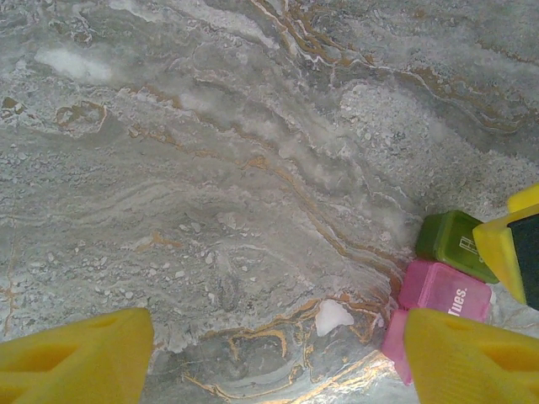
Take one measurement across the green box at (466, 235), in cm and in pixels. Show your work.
True size ~ 2.8 cm
Edges: (454, 267), (473, 218)
Size in the image = sqrt((473 - 454)**2 + (267 - 218)**2) = 53 px
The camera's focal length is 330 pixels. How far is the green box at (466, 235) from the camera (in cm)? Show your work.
Distance = focal length * true size / size in the image = 330 * 2.8 / 53 = 17.4 cm
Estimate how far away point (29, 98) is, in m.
0.151
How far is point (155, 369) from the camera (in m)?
0.155
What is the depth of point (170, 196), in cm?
16.2
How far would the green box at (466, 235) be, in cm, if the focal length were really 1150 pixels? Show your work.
Distance = focal length * true size / size in the image = 1150 * 2.8 / 53 = 60.8 cm
